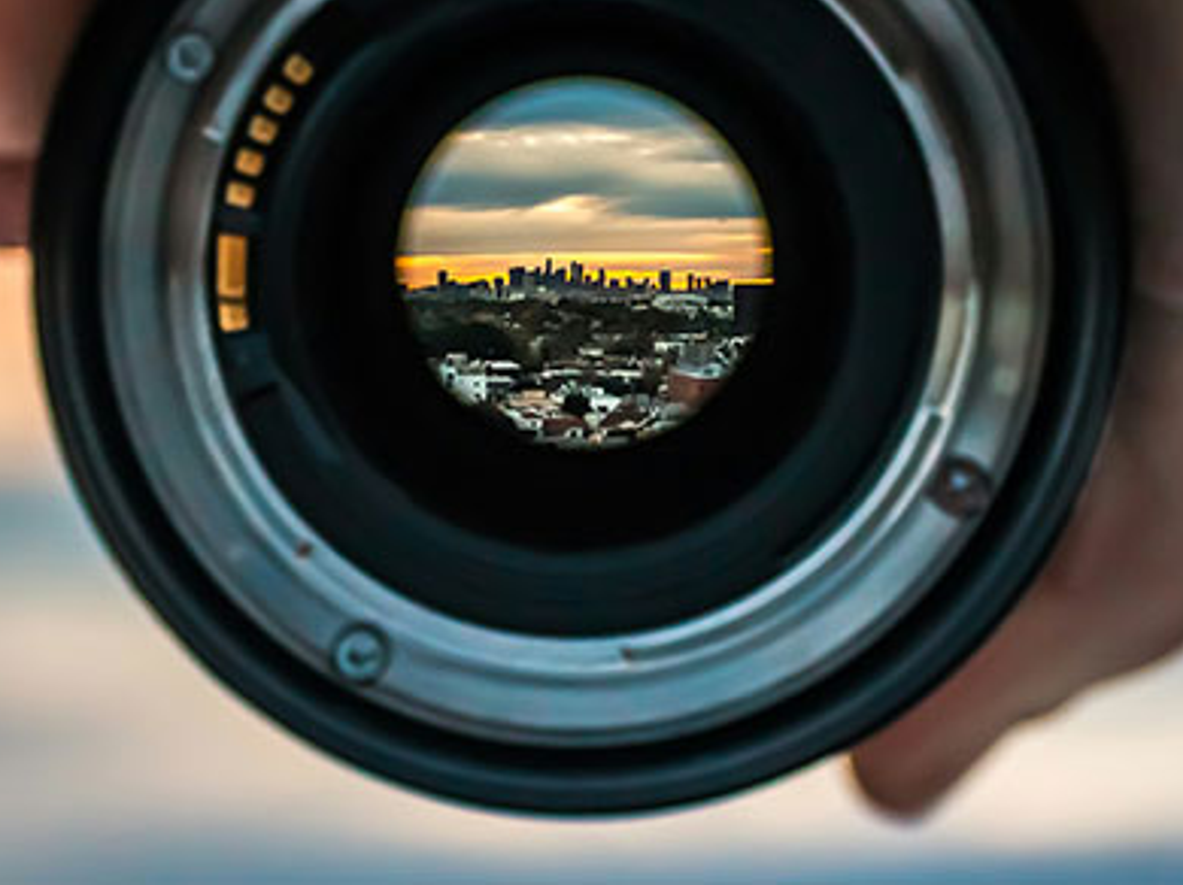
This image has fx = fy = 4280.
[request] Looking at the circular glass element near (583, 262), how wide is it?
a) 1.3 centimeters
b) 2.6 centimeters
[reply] b
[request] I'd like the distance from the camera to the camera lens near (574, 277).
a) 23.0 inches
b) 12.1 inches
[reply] b
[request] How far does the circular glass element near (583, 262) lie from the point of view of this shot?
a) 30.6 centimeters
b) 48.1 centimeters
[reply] a
